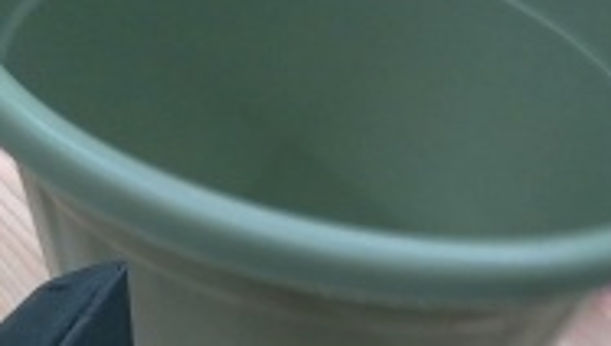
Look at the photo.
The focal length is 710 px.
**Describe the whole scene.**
A large green container with a thick rounded rim fills most of the view, and no objects can be seen in the visible part of its inside. A pale, wood-like surface shows around it, and a dark piece, probably part of the gripper, pokes in at the lower left.

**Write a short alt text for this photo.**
A close-up looking down into a green, round-rimmed container on a light surface.

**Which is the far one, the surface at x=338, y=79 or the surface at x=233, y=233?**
The surface at x=338, y=79.

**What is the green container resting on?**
It appears to be standing on a light, wood-like surface.

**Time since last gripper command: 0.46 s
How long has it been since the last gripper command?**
It has been 0.46 s since the last gripper command.

